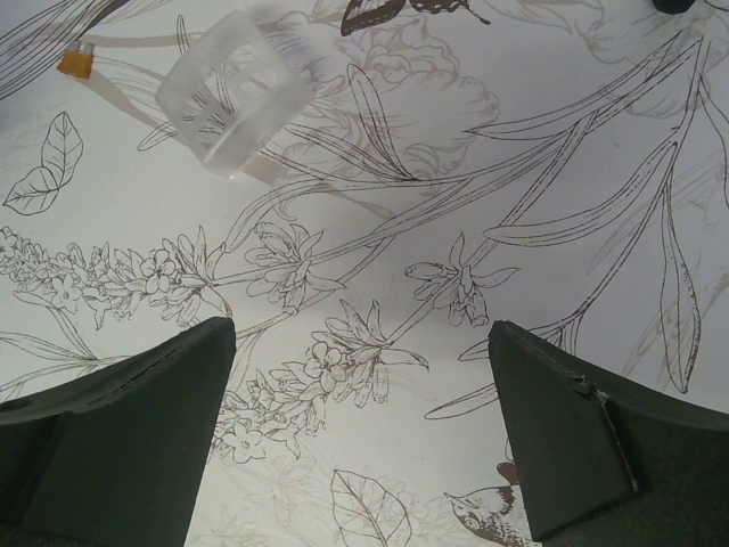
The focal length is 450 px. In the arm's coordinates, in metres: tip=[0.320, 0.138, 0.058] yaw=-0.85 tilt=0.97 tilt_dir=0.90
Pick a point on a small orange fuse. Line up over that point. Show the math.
Small orange fuse: at (76, 62)
Going straight down, the gripper lands at: (385, 324)
Offset right in the picture ≈ -0.171 m
Offset up in the picture ≈ 0.141 m
Picture right, in the arm's axes = (cos(yaw), sin(yaw)) = (cos(-0.85), sin(-0.85)) = (0.660, -0.751)
Picture up, in the arm's axes = (-sin(yaw), cos(yaw)) = (0.751, 0.660)
Move = offset right * picture right + offset up * picture up = -0.171 * (0.660, -0.751) + 0.141 * (0.751, 0.660) = (-0.007, 0.221) m
Goal = tip + move = (0.320, 0.138) + (-0.007, 0.221) = (0.313, 0.359) m
Length of the move = sqrt((-0.007)^2 + 0.221^2) = 0.221 m
Lined up already (within 0.02 m)? 0.221 >= 0.02, so no
